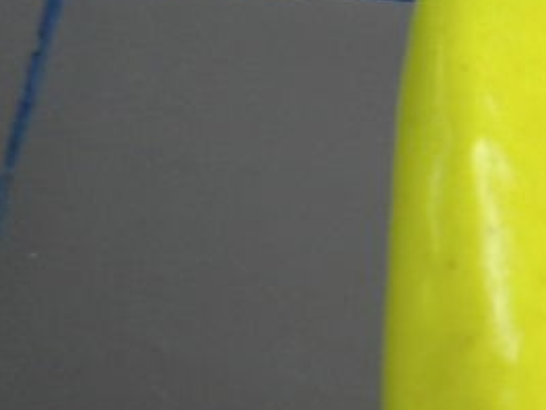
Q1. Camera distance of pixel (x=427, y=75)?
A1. 137mm

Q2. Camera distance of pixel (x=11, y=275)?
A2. 462mm

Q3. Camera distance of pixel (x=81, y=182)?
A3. 451mm

